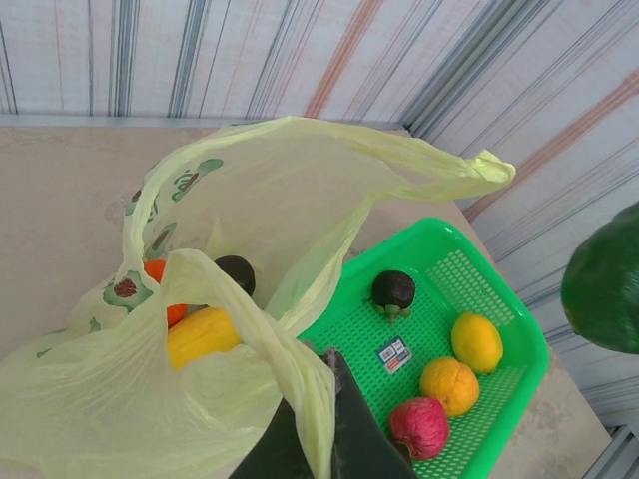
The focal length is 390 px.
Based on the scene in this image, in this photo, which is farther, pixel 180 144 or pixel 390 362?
pixel 180 144

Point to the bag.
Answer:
[301, 191]

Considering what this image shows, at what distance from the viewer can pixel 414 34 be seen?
0.710m

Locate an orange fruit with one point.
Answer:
(158, 272)

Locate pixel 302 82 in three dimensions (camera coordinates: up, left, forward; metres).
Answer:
(0.276, 0.024, 0.693)

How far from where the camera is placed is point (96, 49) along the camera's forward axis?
489 millimetres

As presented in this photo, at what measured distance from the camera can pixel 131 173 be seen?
1.701 ft

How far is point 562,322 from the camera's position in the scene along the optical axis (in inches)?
29.31

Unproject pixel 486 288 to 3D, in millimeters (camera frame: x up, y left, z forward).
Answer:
(-79, -260, 588)

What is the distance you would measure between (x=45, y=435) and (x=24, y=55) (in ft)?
1.437

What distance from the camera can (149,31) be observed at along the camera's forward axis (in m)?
0.500

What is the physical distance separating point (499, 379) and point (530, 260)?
32.8 cm

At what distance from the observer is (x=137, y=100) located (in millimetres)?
576

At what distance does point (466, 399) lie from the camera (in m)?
0.475

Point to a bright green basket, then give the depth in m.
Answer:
(439, 233), 0.603 m

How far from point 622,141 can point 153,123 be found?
75.8 centimetres

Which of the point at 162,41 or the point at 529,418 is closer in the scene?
the point at 162,41

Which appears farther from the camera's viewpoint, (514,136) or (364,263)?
(514,136)

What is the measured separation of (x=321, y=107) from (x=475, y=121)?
0.333 m

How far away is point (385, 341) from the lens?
54.9 centimetres

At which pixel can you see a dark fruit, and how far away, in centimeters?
(394, 289), 54.8 centimeters
